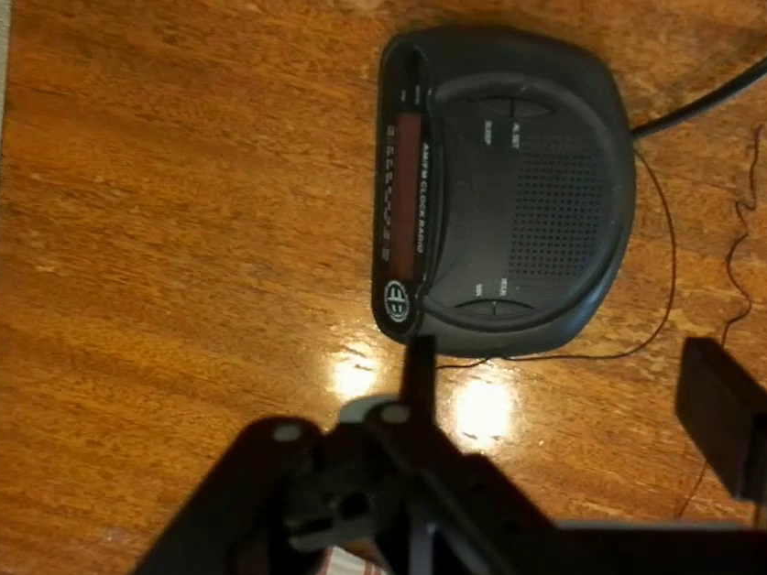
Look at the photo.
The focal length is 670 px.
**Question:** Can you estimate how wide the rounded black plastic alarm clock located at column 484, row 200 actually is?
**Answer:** ~110 millimetres.

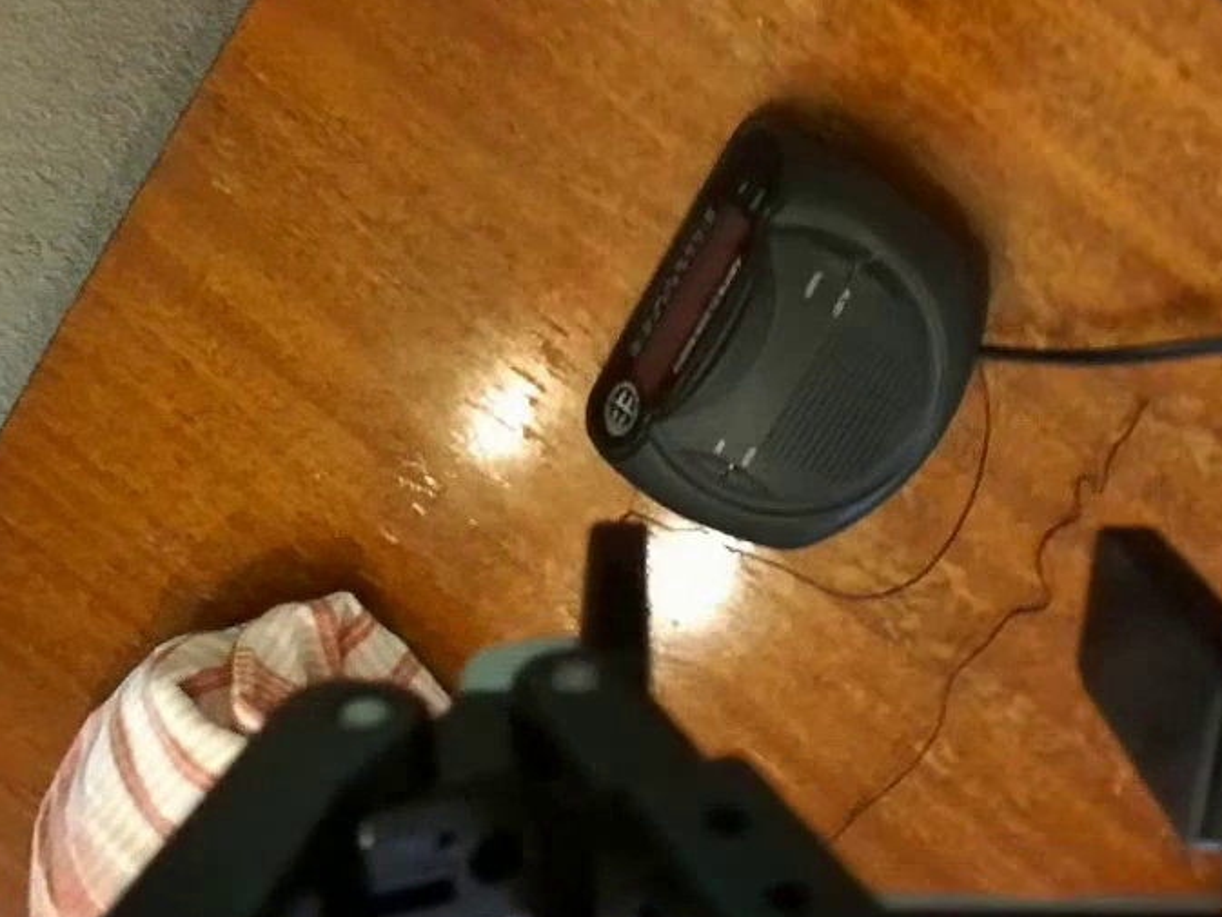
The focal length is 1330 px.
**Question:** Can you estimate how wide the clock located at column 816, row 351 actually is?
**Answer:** ~111 millimetres.

